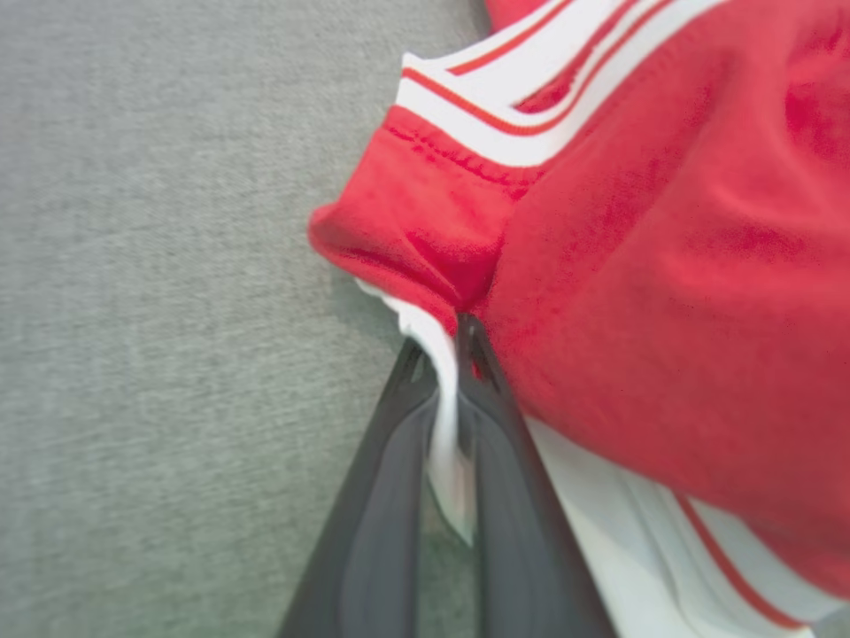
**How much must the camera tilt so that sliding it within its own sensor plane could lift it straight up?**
About 65°

